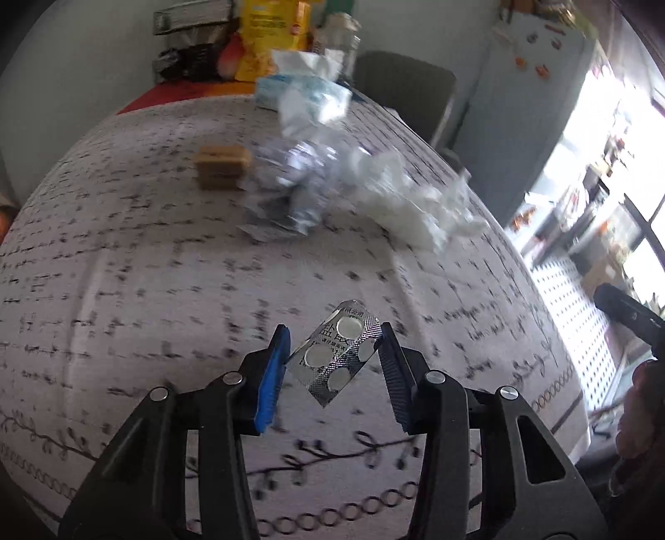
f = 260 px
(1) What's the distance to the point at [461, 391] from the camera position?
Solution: approx. 6.4 cm
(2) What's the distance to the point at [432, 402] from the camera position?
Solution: approx. 6.6 cm
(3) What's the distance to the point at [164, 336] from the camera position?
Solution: approx. 11.9 cm
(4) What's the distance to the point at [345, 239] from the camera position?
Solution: approx. 19.4 cm
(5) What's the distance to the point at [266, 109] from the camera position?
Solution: approx. 36.5 cm
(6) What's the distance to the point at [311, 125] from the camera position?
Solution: approx. 20.7 cm
